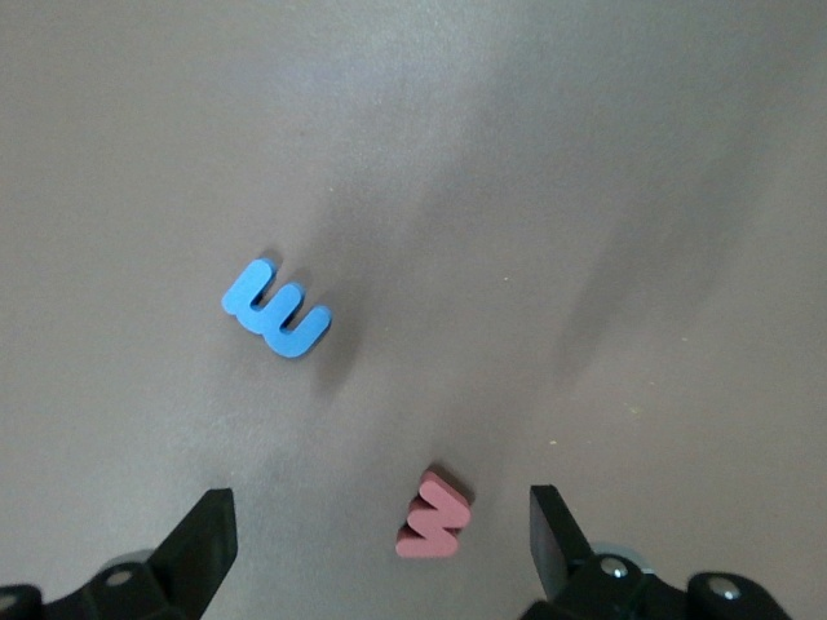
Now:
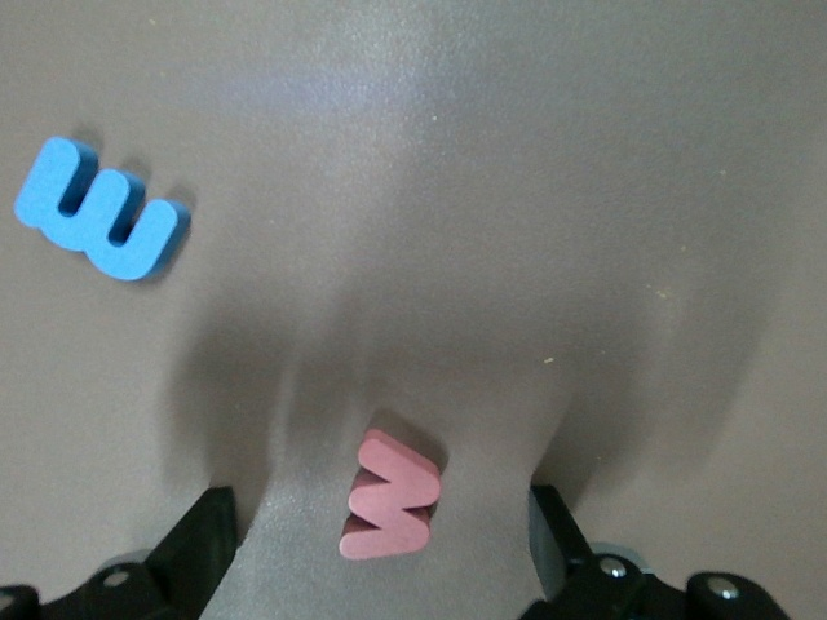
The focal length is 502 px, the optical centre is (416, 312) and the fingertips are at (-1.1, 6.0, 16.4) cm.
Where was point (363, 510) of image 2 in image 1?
[416, 525]
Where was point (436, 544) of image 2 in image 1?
[462, 553]
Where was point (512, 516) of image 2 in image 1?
[513, 539]
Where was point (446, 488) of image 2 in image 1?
[473, 517]
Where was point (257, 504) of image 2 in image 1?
[345, 513]
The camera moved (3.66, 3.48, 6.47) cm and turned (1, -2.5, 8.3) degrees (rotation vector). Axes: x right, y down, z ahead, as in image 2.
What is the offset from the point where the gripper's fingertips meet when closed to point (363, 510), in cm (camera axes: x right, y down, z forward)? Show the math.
Same point in image 1: (416, 525)
Lens distortion: small
Without the rotation = (416, 525) rotated by (-1, 2.5, -8.3) degrees = (470, 532)
Parallax in x = 470 − 363 = 107 px
Pixels from centre = 470 − 416 = 54 px
Depth = (focal length × move right − pixels from centre × move ahead) ÷ parallax = (502 × 3.66 − 54 × 6.47) ÷ 107 = (1837.32 − 349.38) ÷ 107 = 1487.94 ÷ 107 = 13.9 cm
Right of the camera = (x − centre x) × depth ÷ focal length = (363 − 416) × 13.9 ÷ 502 = -1.5 cm
Down from the camera = (y − centre y) × depth ÷ focal length = (510 − 312) × 13.9 ÷ 502 = 5.5 cm
Offset = (right, down, depth) − fingertips = (-1.5, 5.5, 13.9) − (-1.1, 6.0, 16.4) = (-0.4, -0.5, -2.5) cm
Would the fingertips close on that exact spot? yes
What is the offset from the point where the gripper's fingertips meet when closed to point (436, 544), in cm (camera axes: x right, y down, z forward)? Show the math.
Same point in image 1: (462, 553)
Lens distortion: small
Without the rotation = (462, 553) rotated by (-1, 2.5, -8.3) degrees = (520, 555)
Parallax in x = 520 − 436 = 84 px
Pixels from centre = 520 − 416 = 104 px
Depth = (focal length × move right − pixels from centre × move ahead) ÷ parallax = (502 × 3.66 − 104 × 6.47) ÷ 84 = (1837.32 − 672.88) ÷ 84 = 1164.44 ÷ 84 = 13.9 cm
Right of the camera = (x − centre x) × depth ÷ focal length = (436 − 416) × 13.9 ÷ 502 = 0.6 cm
Down from the camera = (y − centre y) × depth ÷ focal length = (544 − 312) × 13.9 ÷ 502 = 6.4 cm
Offset = (right, down, depth) − fingertips = (0.6, 6.4, 13.9) − (-1.1, 6.0, 16.4) = (1.7, 0.4, -2.5) cm
Would the fingertips close on that exact spot? maybe
